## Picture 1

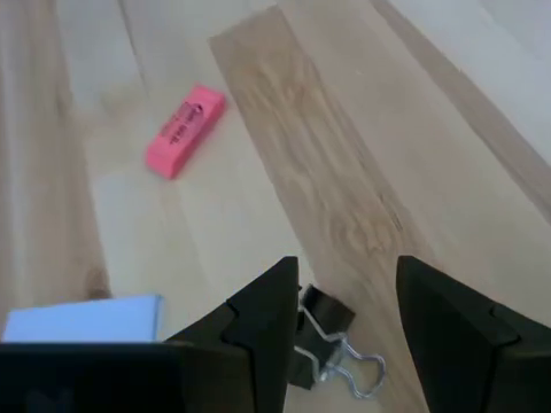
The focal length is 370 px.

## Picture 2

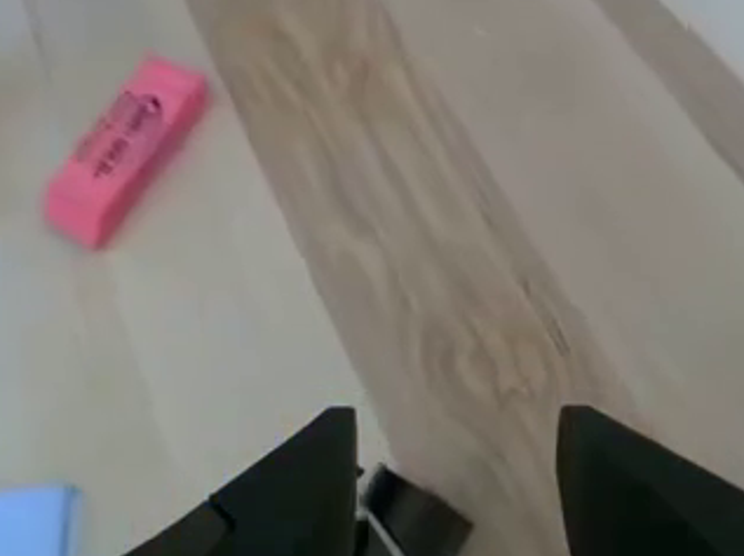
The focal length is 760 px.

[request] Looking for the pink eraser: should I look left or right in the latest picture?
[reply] Left
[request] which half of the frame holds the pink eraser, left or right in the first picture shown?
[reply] Left
